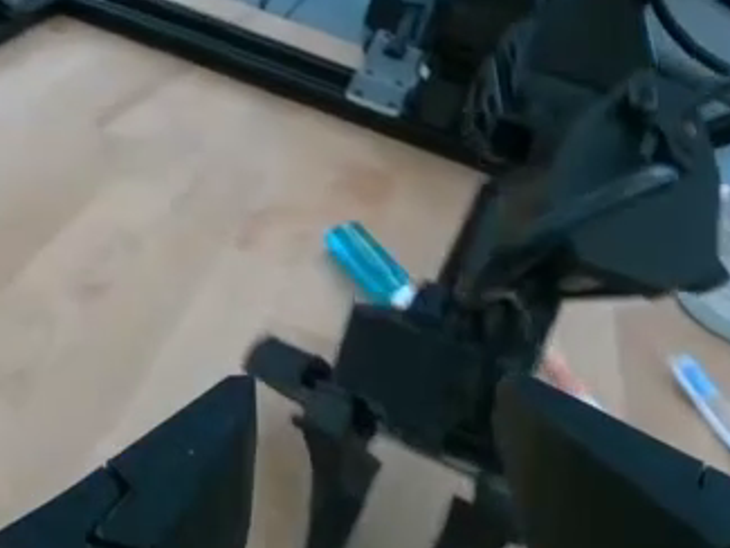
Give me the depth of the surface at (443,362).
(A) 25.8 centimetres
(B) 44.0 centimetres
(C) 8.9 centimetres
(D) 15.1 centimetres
(A) 25.8 centimetres

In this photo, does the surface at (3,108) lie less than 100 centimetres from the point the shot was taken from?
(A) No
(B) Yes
(B) Yes

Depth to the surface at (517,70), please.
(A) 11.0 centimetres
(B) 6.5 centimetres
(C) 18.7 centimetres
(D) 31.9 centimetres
(D) 31.9 centimetres

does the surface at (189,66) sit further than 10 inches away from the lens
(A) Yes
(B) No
(A) Yes

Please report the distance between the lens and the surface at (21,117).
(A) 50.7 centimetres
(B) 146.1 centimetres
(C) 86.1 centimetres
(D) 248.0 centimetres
(A) 50.7 centimetres

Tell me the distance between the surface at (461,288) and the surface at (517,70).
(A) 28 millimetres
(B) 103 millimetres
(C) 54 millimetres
(B) 103 millimetres

